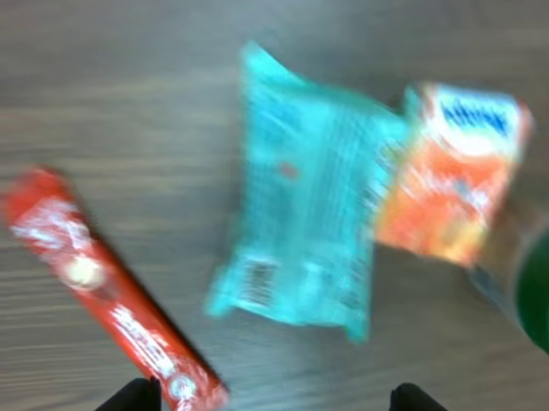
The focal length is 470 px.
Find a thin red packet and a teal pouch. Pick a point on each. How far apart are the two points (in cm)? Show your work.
Thin red packet: at (47, 224), depth ≈ 23.1 cm
Teal pouch: at (325, 137), depth ≈ 19.7 cm
Gap in the image plane ≈ 14.0 cm
Depth gap = 23.1 − 19.7 = 3.4 cm
Total distance = √(gap in the image plane² + depth gap²) = √(14.0² + 3.4²) = 14.4 cm
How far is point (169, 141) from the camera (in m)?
0.23
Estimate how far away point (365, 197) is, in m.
0.20
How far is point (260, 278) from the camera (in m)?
0.23
